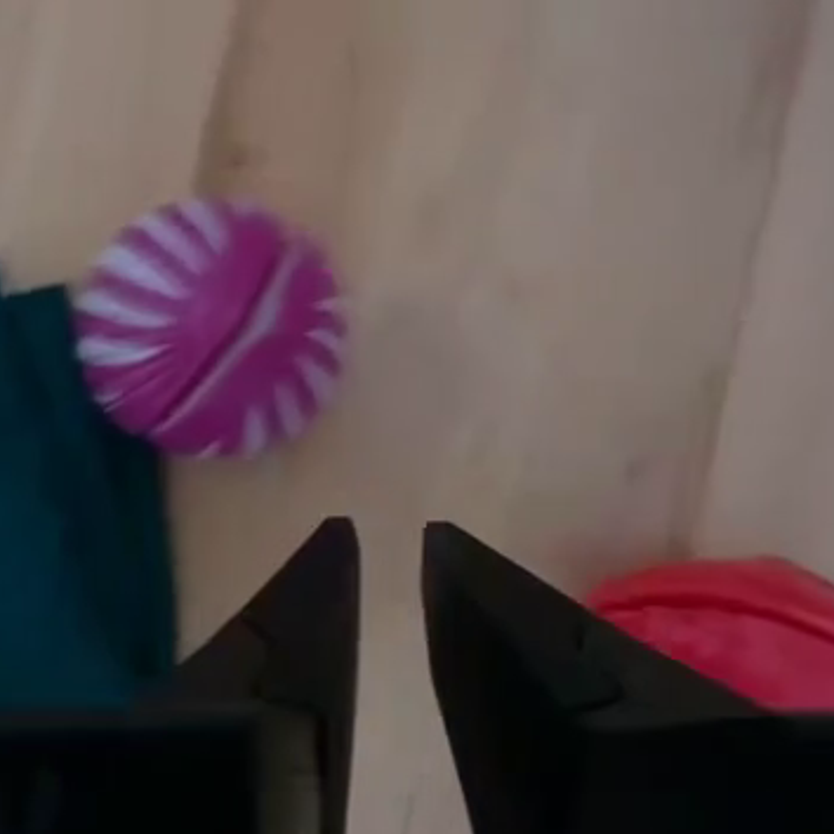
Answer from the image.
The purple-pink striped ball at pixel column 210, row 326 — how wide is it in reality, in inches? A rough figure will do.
2 inches
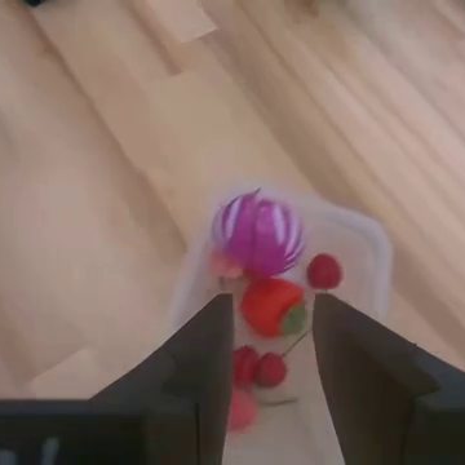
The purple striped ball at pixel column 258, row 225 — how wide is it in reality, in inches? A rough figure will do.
2 inches
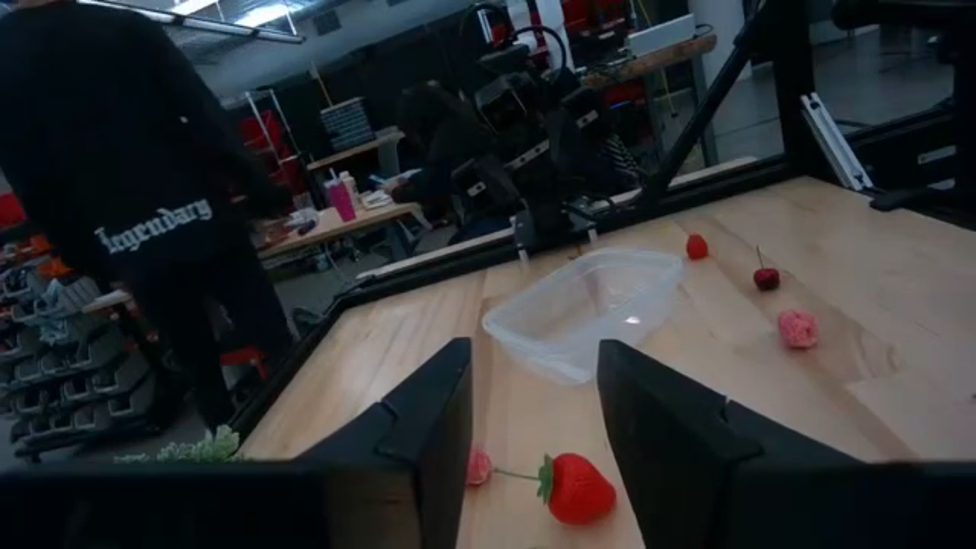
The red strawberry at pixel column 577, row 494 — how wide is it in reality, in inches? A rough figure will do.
2 inches
